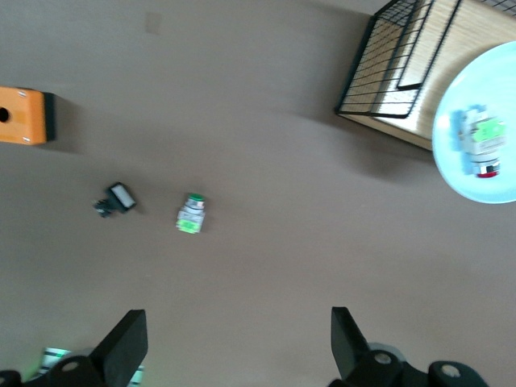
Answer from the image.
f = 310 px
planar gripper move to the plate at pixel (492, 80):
right 10.9 in, then up 7.1 in
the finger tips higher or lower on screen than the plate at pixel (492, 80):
lower
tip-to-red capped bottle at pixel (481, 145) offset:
right 10.3 in, then up 4.1 in, then forward 7.8 in
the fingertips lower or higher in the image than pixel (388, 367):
higher
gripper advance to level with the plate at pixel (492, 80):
8.3 in
